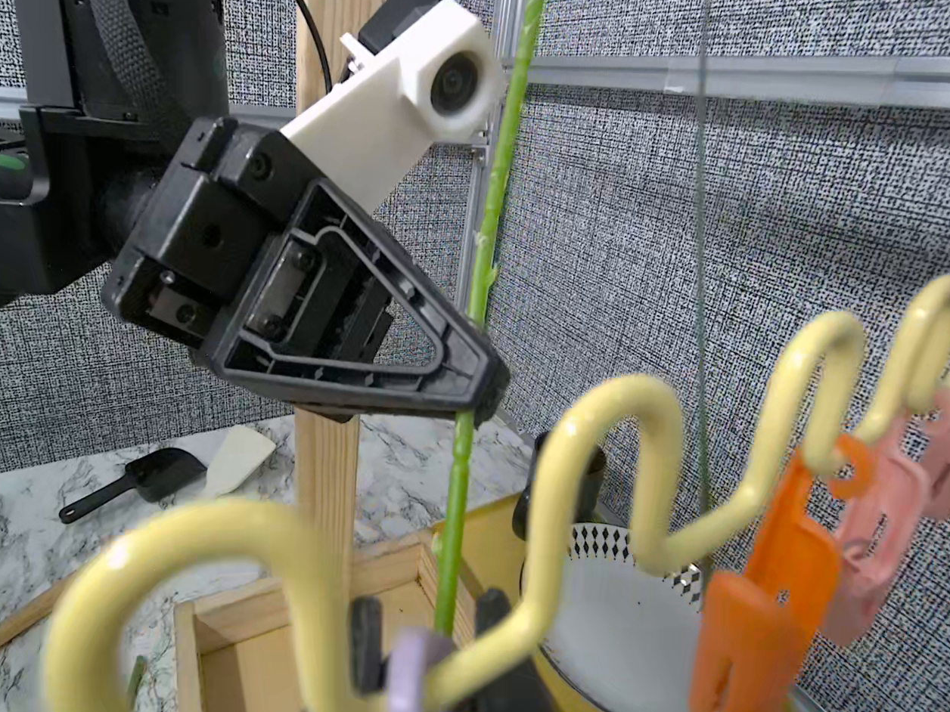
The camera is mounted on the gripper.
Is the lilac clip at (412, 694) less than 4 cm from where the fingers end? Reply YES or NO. YES
